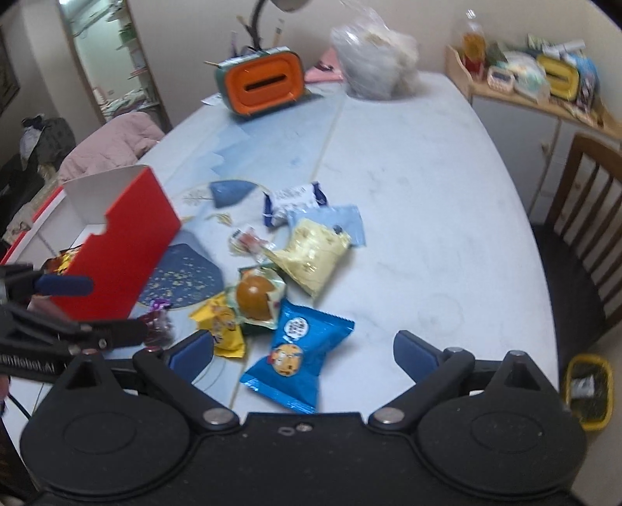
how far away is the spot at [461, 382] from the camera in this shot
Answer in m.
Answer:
~0.074 meters
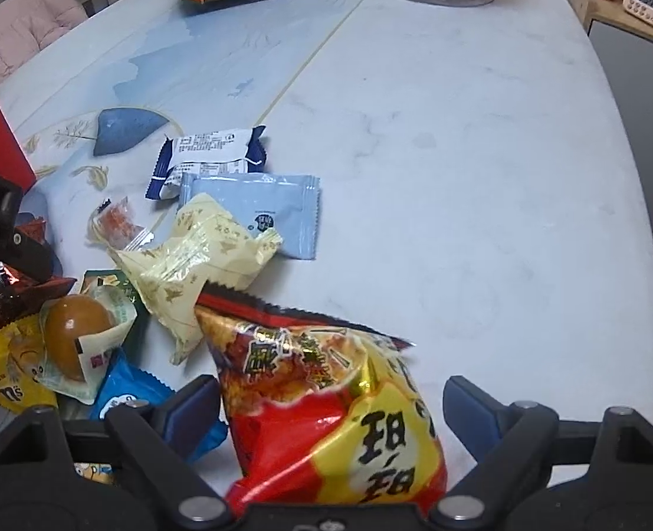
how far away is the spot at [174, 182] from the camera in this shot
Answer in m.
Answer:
~0.275 meters
